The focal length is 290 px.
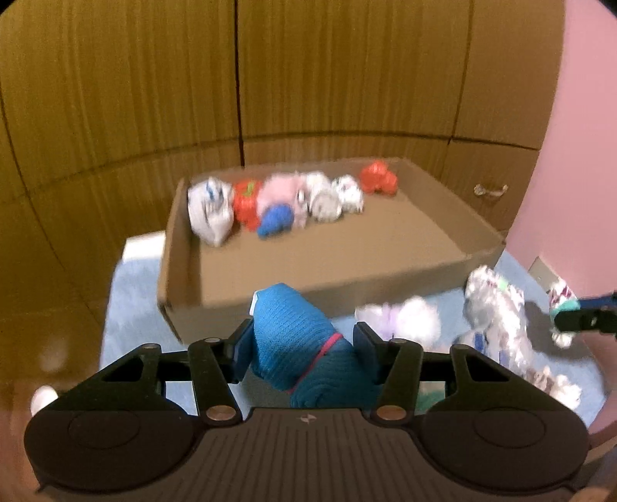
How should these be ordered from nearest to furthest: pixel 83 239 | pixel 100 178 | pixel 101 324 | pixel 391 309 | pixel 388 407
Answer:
1. pixel 388 407
2. pixel 391 309
3. pixel 100 178
4. pixel 83 239
5. pixel 101 324

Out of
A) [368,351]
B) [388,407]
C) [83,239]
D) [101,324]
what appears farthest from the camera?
[101,324]

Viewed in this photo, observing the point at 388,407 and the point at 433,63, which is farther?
the point at 433,63

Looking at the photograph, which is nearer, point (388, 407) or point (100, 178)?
point (388, 407)

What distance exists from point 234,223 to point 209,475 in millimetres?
312

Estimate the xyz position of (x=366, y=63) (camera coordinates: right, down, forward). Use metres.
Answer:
(0.073, -0.249, 0.298)

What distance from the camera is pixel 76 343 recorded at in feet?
1.52

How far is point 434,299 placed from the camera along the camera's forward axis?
257mm

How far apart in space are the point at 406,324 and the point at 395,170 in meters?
0.28

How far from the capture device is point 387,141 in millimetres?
386

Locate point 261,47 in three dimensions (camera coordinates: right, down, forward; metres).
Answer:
(-0.052, -0.240, 0.258)

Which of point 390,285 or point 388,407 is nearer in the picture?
point 388,407

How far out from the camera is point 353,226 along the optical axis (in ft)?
1.10

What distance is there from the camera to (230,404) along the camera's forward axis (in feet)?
0.21

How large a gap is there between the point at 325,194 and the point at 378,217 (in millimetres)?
81

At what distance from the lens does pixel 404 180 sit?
39.8 centimetres

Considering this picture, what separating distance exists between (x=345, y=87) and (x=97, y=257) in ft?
1.42

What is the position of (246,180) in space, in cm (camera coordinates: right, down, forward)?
(-7.9, -10.4, 35.8)

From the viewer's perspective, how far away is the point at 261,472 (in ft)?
0.14

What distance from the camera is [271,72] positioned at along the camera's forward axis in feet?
0.93

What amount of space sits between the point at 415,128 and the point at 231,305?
1.184 ft

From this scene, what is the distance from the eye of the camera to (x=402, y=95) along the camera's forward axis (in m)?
0.34

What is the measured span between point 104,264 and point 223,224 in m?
0.25
